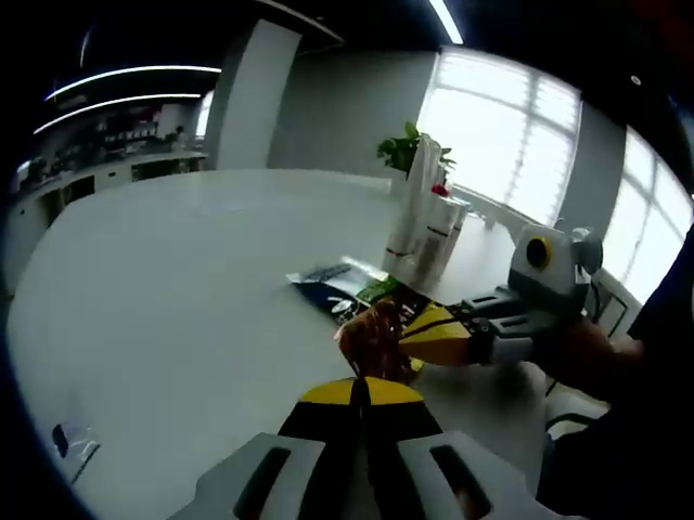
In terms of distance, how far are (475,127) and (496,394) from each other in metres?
2.512

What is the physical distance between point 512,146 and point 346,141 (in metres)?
1.910

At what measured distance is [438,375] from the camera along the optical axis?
0.174 m

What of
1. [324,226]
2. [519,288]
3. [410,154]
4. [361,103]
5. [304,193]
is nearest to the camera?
[519,288]

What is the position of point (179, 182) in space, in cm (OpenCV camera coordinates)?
(-57.5, -29.3, 53.3)

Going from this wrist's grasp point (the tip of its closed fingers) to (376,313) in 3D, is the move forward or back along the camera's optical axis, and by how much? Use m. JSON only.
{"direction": "forward", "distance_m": 0.030}

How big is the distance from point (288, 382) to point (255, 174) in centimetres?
88.9

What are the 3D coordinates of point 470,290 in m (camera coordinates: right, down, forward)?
(0.178, 0.028, 0.333)

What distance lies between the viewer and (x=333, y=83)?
2285 millimetres

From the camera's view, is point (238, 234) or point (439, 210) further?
point (238, 234)

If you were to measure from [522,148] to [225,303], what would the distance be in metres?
2.572

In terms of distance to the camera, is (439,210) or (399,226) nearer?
(439,210)

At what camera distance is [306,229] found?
0.387 metres

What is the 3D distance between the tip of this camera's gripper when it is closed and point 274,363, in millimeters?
64

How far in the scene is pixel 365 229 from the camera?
1.517ft

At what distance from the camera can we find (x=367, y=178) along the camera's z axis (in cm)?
150.0

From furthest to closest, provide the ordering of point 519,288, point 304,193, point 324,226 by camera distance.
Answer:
1. point 304,193
2. point 324,226
3. point 519,288

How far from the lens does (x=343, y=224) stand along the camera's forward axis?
45.3cm

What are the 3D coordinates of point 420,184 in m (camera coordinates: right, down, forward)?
(0.072, -0.102, 0.245)

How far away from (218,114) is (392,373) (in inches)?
116.41

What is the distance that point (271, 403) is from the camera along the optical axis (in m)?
0.121

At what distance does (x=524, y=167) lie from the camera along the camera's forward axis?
5.404 feet

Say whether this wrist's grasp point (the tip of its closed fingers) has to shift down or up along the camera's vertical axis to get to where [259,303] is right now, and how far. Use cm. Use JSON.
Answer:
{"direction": "up", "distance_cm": 2.2}

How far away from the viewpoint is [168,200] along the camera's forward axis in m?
0.377

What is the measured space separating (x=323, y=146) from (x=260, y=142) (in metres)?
0.827

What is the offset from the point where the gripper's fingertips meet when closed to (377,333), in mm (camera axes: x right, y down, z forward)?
(16, -11, 25)

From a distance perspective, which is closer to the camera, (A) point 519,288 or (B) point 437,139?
(A) point 519,288
